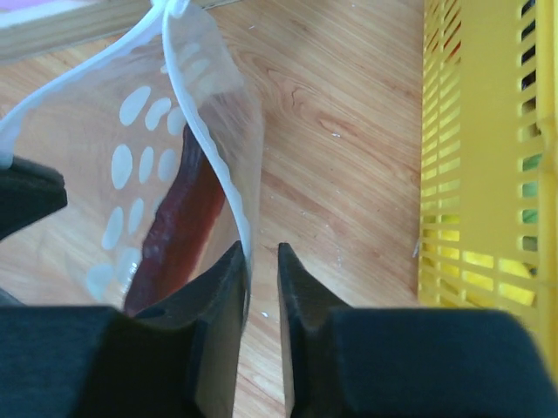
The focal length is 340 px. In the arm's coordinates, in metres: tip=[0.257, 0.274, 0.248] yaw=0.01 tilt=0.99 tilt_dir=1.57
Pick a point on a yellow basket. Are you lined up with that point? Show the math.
Yellow basket: pixel (491, 64)
Where the gripper would land if lowered vertically: (266, 250)
Gap right in the image ~ 0.160 m
Gap up in the image ~ 0.130 m
Image right, in the arm's axes = (cos(yaw), sin(yaw)) = (cos(0.01), sin(0.01)) = (1.000, 0.010)
Image up, in the arm's axes = (-sin(yaw), cos(yaw)) = (-0.010, 1.000)
Move = gap right * image right + gap up * image up = 0.160 * (1.000, 0.010) + 0.130 * (-0.010, 1.000) = (0.159, 0.132) m
Goal = tip + move = (0.257, 0.274) + (0.159, 0.132) = (0.416, 0.406) m
Distance to move = sqrt(0.159**2 + 0.132**2) = 0.207 m
Lined up (within 0.02 m)? 0.207 >= 0.02, so no
